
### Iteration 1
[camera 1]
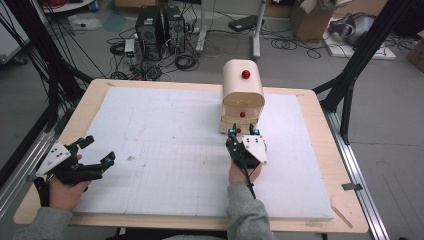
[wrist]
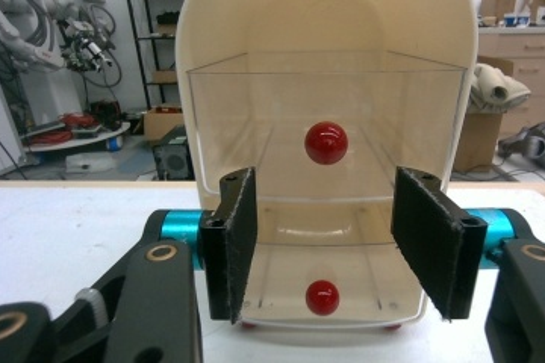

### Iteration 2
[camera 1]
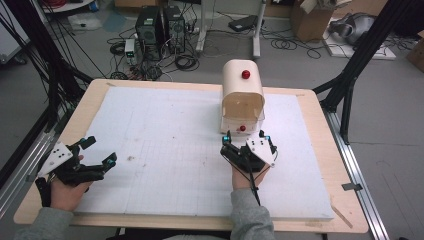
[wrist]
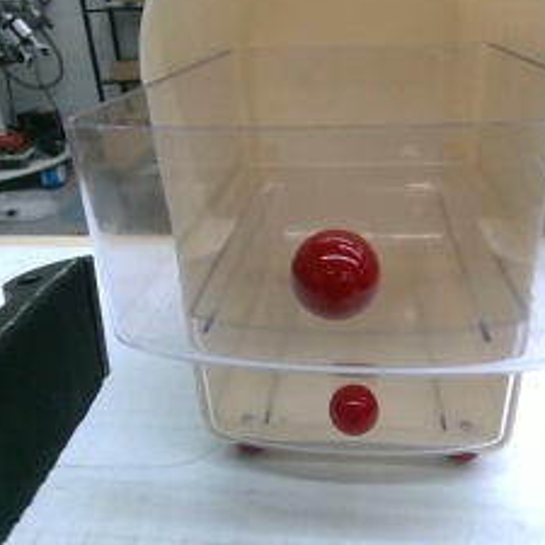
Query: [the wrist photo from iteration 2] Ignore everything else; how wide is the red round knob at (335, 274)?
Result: 1.6 centimetres.
